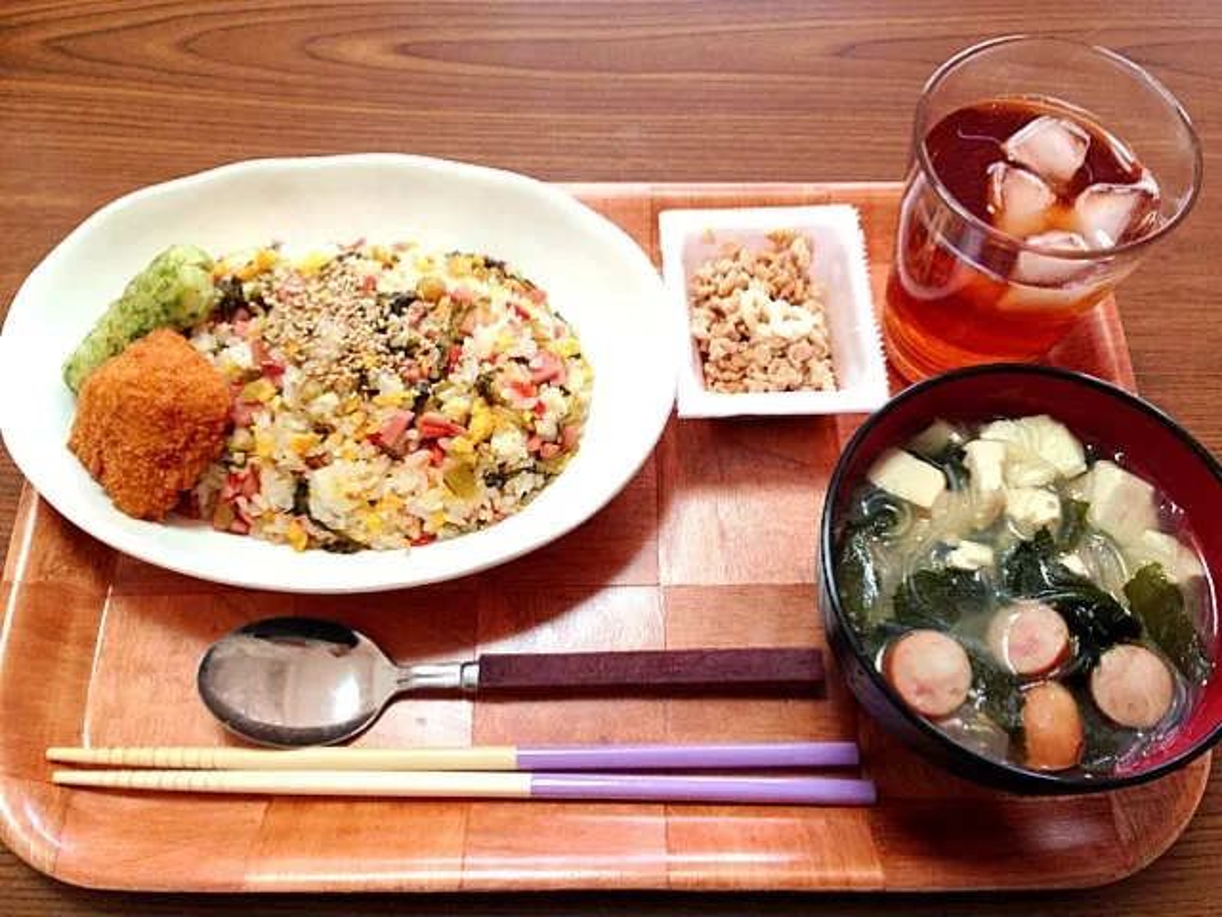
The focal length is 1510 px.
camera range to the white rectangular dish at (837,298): 46.7 cm
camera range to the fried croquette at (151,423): 41.9 cm
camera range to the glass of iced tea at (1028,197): 42.7 cm
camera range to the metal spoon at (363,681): 40.9 cm
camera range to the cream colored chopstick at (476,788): 39.1 cm
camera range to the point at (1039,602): 38.2 cm
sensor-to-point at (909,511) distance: 39.6 cm
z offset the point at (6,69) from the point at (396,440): 10.8 cm
